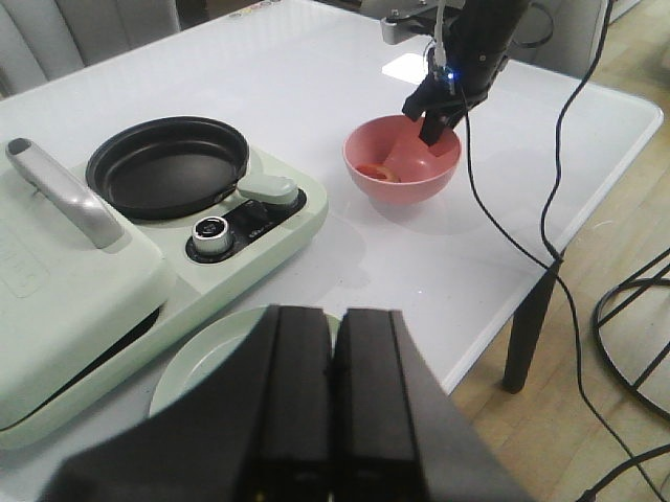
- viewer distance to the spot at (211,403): 0.077m
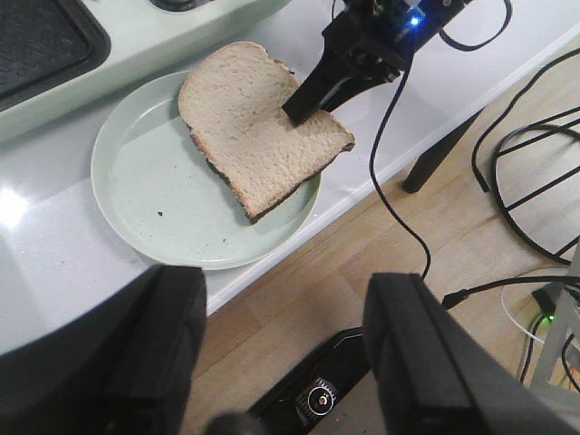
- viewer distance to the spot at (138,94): 0.379m
